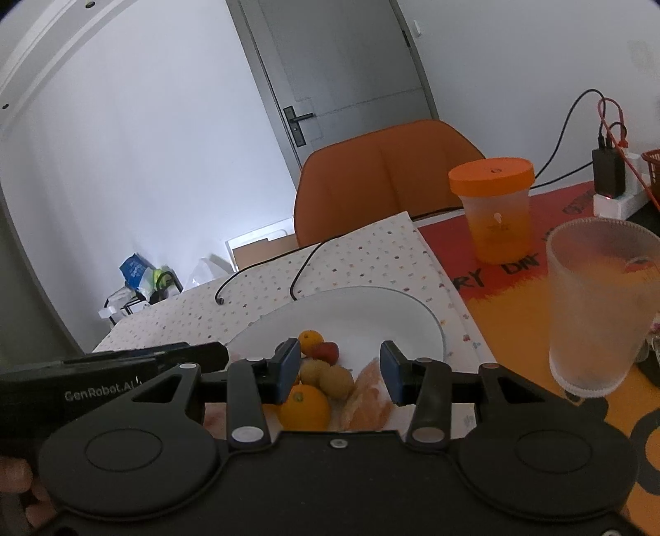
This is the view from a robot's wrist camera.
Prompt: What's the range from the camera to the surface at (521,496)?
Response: Approximately 0.034 meters.

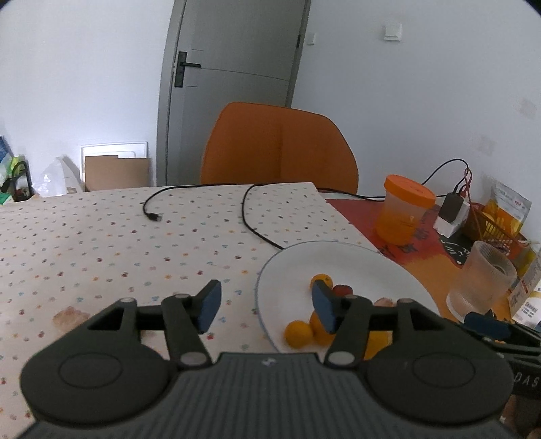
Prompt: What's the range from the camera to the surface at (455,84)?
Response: Approximately 0.572 meters.

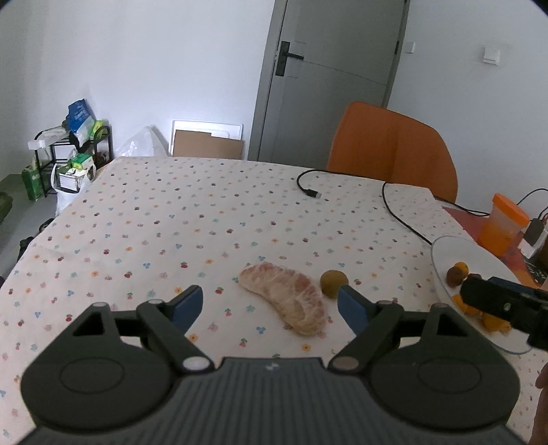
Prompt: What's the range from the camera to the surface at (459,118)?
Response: Approximately 0.892 meters.

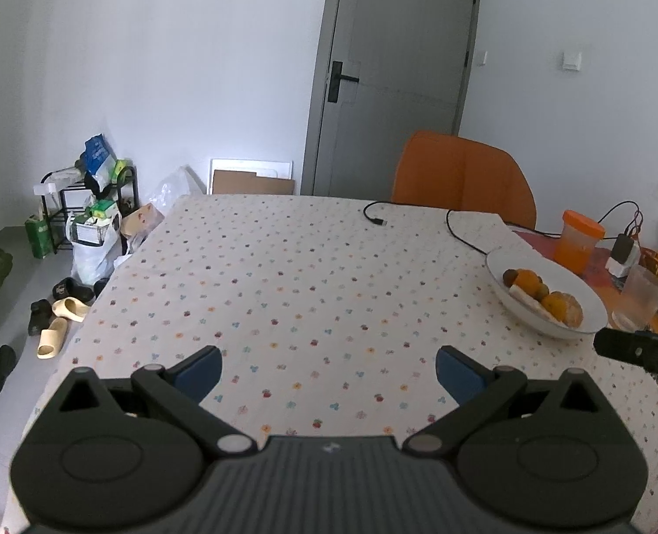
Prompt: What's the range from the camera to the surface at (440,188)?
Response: Approximately 0.836 meters.

